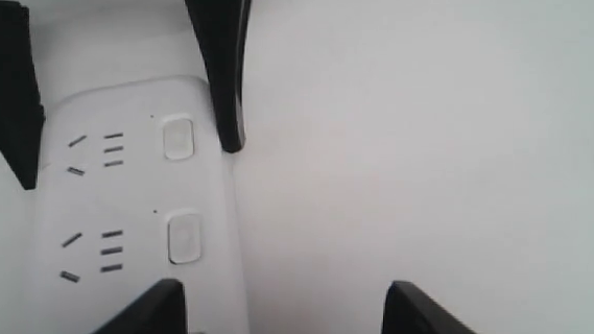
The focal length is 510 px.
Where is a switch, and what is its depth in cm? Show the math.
Location: (177, 132)
Opposite edges: (164, 140), (193, 138)
Apparent size = sqrt((193 - 164)^2 + (140 - 138)^2) = 29 px
Actual size ≈ 1.1 cm
Distance from the camera = focal length * actual size / apparent size = 510 * 1.1 / 29 = 19.3 cm
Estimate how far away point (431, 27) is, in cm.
24.0
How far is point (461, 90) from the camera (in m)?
0.224
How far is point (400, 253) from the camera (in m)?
0.197
